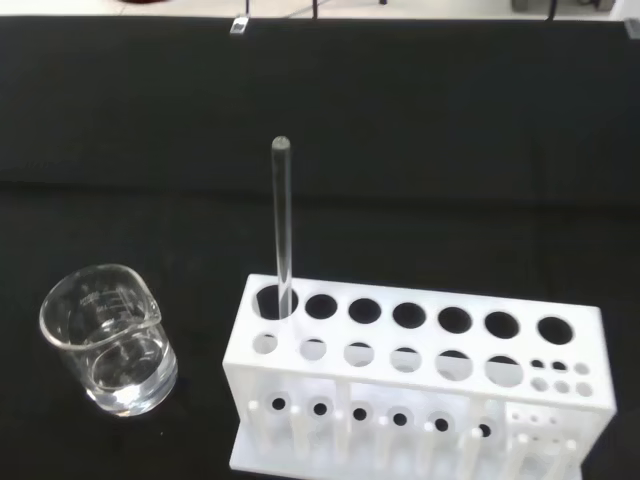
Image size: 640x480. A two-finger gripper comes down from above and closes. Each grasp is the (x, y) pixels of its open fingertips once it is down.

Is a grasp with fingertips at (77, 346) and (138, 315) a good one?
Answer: No

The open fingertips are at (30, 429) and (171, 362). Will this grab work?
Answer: No

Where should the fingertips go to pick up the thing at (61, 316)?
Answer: [[41, 362], [166, 295]]

